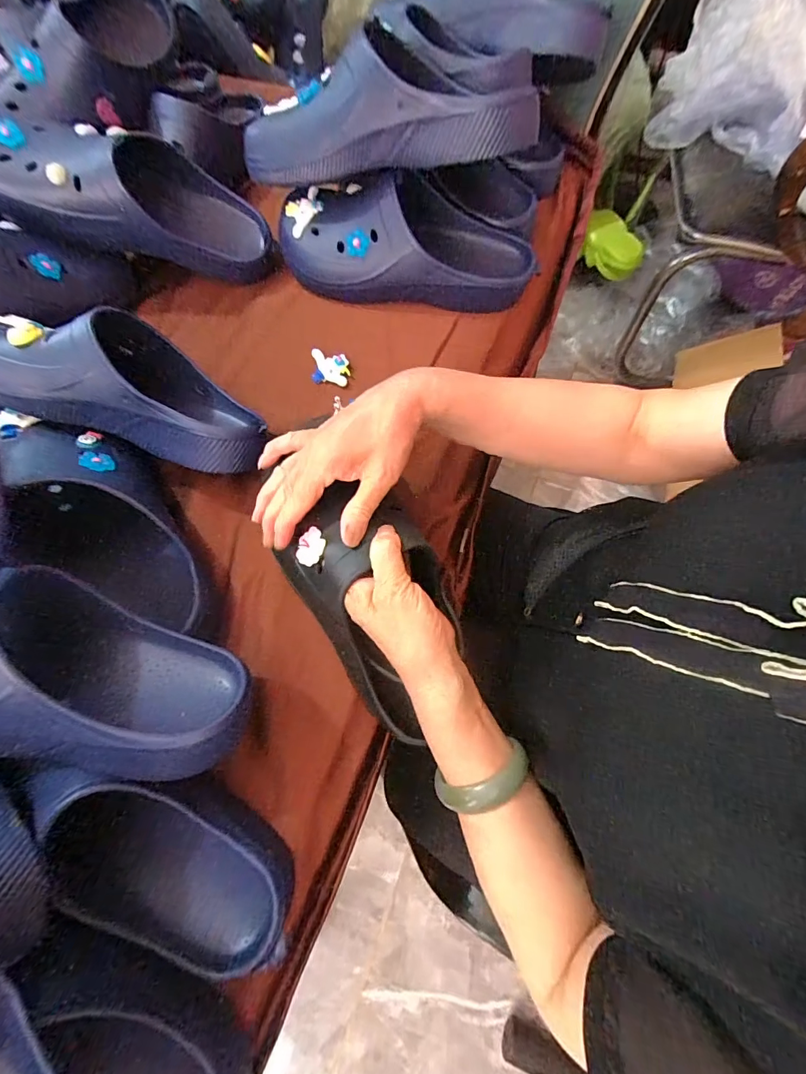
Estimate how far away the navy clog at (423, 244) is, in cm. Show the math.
Edge pixels: (278, 229), (533, 250)
True span ≈ 28.2 cm
Apparent span = √((533 - 278)² + (250 - 229)²) = 256 px
Focal length ≈ 430 px
Depth = focal length × true span / apparent span = 430 × 28.2 / 256 = 47.4 cm
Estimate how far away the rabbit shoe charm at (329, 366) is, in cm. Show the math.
Edge pixels: (312, 375), (352, 375)
True span ≈ 4.3 cm
Apparent span = 352 - 312 = 40 px
Depth = focal length × true span / apparent span = 430 × 4.3 / 40 = 46.2 cm
